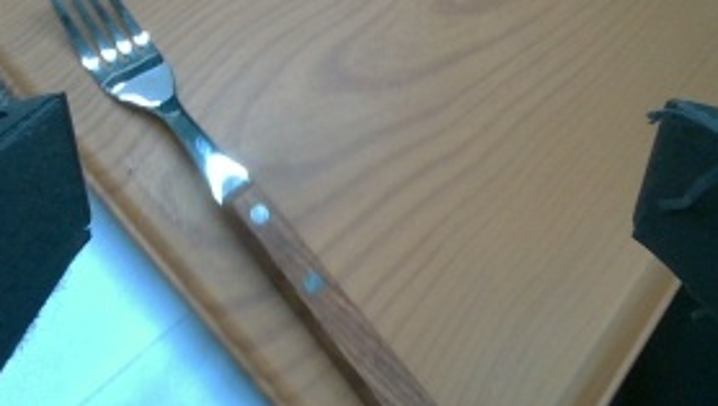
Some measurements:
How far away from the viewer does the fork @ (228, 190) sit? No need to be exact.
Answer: approximately 7in
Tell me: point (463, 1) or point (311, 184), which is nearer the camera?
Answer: point (311, 184)
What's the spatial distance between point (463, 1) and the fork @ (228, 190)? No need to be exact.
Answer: approximately 6in
